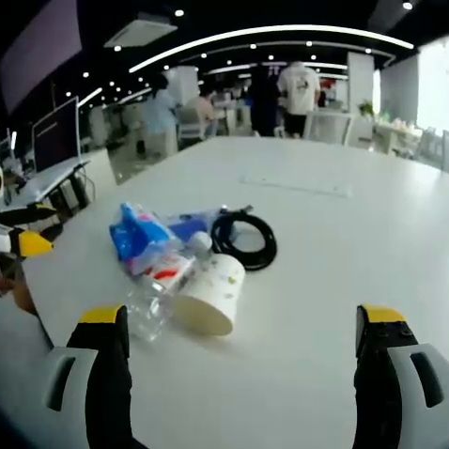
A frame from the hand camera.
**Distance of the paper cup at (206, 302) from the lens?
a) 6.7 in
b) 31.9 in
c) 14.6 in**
a

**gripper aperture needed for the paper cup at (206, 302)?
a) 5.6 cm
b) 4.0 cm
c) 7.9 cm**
a

